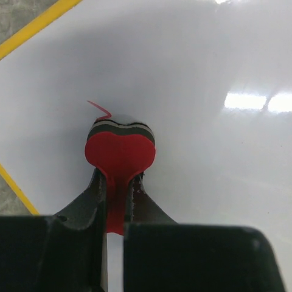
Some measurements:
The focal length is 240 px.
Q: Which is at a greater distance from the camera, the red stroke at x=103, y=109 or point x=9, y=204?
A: point x=9, y=204
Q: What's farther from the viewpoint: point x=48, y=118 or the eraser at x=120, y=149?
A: point x=48, y=118
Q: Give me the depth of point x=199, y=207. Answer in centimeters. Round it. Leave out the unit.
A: 16
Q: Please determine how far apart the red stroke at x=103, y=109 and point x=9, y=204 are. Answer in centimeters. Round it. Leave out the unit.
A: 12
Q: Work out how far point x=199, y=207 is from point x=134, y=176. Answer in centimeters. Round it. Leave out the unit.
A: 6
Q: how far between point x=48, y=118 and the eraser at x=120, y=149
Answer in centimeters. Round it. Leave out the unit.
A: 7
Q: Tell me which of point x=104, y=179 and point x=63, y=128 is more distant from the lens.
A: point x=63, y=128
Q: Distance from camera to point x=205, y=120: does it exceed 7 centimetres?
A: yes
